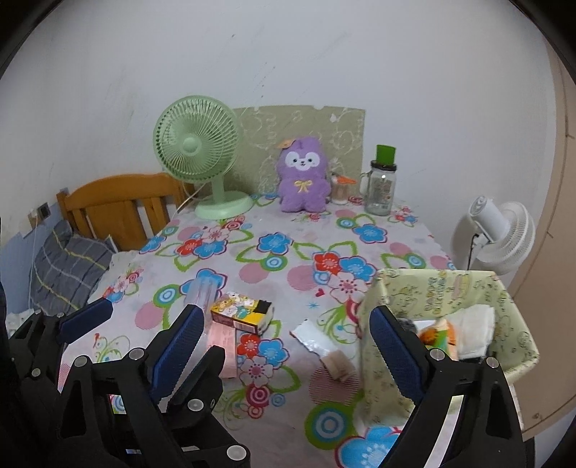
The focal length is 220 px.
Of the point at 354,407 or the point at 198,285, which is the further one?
the point at 198,285

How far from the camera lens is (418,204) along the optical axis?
0.674m

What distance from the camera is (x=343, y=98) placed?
0.523 meters

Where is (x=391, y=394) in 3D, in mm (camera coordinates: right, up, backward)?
(85, -119, -136)

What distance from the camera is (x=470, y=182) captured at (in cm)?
58.8

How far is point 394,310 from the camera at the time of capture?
0.250 m

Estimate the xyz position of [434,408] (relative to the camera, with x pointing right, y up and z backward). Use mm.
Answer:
(44, -48, -41)

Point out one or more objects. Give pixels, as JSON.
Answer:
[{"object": "pale-green fabric bin", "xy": [511, 317]}]

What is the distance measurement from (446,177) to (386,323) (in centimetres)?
77.4

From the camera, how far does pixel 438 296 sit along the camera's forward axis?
0.232m

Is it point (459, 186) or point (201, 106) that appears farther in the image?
point (459, 186)

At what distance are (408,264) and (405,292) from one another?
0.182 m

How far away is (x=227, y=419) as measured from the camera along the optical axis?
0.590 feet

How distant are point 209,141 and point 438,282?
485 millimetres

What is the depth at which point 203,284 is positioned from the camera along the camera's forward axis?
12.87 inches

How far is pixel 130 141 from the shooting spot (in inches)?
24.19

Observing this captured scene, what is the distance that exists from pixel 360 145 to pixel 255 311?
1.870 feet

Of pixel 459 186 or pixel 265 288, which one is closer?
pixel 265 288
